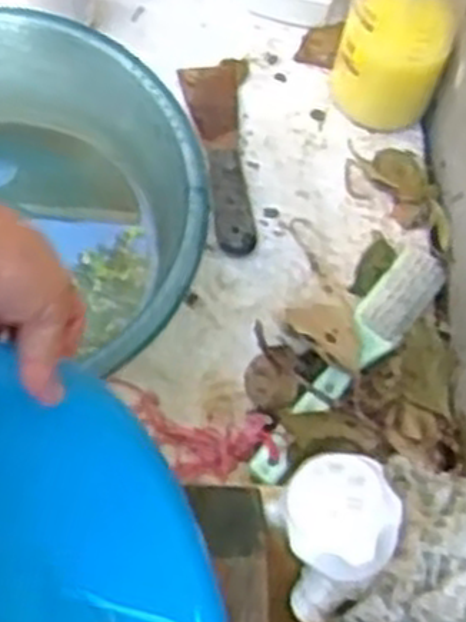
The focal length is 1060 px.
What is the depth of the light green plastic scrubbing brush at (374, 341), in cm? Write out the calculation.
Opposite edges: (436, 251), (254, 480)
True size across the line of sight ≈ 21.4 cm
Size in pixels = √((436 - 254)² + (480 - 251)²) = 293 px
Distance = focal length × true size / size in pixels = 1060 × 21.4 / 293 = 77.4 cm
